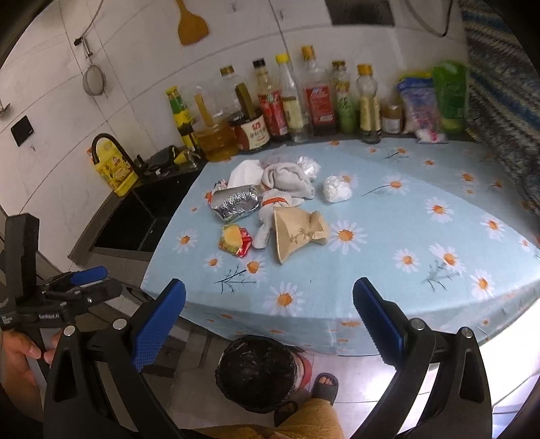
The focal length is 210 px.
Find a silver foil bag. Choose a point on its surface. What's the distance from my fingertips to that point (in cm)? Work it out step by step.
Where the fingertips would meet: at (269, 281), depth: about 12.9 cm
Silver foil bag: at (236, 203), depth: about 35.6 cm
Forward = object depth - fingertip depth = 35.6 - 12.9 = 22.7 cm
Right of the fingertips: about -5.5 cm
Down from the fingertips: about -7.3 cm
Distance = sqrt(forward^2 + right^2 + down^2) = sqrt(22.7^2 + (-5.5)^2 + (-7.3)^2) = 24.5 cm
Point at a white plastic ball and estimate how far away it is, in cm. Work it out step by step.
Position in the image: (336, 189)
Opposite edges: (332, 175), (340, 202)
Span in the image = sqrt((340 - 332)^2 + (202 - 175)^2) = 28 px
Physical span: about 4.7 cm
Distance from the camera = focal length * physical span / span in the image = 210 * 4.7 / 28 = 35.2 cm
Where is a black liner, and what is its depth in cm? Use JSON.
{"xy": [258, 368], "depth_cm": 59.8}
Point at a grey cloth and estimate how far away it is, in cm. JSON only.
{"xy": [287, 182], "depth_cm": 34.4}
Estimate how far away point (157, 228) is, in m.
0.791
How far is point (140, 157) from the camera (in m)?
0.686
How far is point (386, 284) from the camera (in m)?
0.229
